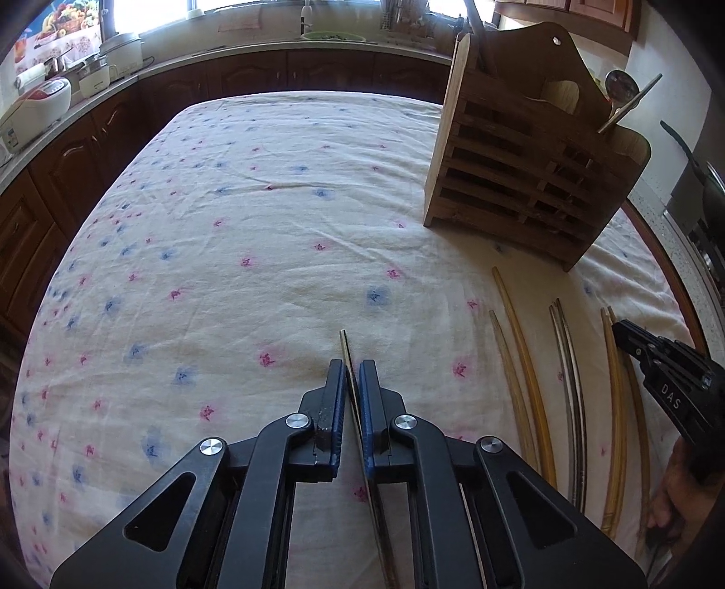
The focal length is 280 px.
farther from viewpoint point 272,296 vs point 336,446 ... point 272,296
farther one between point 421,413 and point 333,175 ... point 333,175
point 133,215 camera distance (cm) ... 18.0
